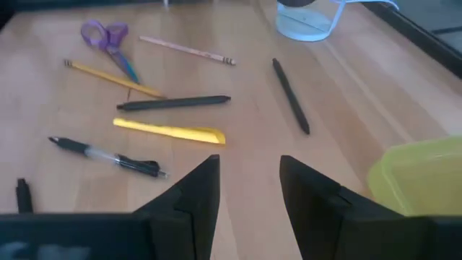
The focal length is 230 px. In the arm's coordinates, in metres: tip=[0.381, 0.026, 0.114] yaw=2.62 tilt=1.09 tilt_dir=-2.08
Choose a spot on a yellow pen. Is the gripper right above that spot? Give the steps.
Yellow pen: at (170, 131)
Where the gripper would land: (245, 245)
Gap right in the picture: about -0.081 m
Gap up in the picture: about 0.117 m
Picture right, in the arm's axes = (cos(yaw), sin(yaw)) = (cos(2.62), sin(2.62)) = (-0.867, 0.498)
Picture up, in the arm's axes = (-sin(yaw), cos(yaw)) = (-0.498, -0.867)
Move = gap right * picture right + gap up * picture up = -0.081 * (-0.867, 0.498) + 0.117 * (-0.498, -0.867) = (0.012, -0.142) m
Goal = tip + move = (0.381, 0.026) + (0.012, -0.142) = (0.393, -0.116) m
Distance to move = sqrt(0.012^2 + (-0.142)^2) = 0.143 m
Lined up (within 0.02 m)? 0.143 >= 0.02, so no
